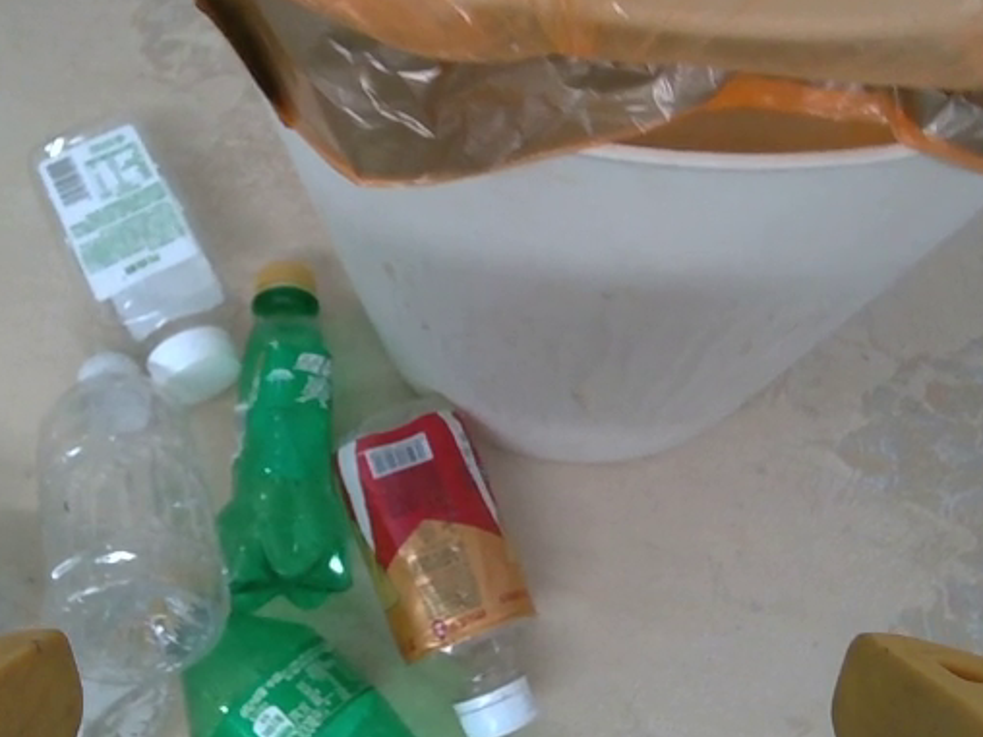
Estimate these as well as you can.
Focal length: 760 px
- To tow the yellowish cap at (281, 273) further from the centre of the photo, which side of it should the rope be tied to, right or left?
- Left
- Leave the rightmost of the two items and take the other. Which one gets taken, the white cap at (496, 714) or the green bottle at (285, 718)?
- The green bottle
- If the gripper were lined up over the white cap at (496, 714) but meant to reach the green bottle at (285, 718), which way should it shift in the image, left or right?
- Left
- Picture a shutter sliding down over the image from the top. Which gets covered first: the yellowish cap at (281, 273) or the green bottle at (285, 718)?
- The yellowish cap
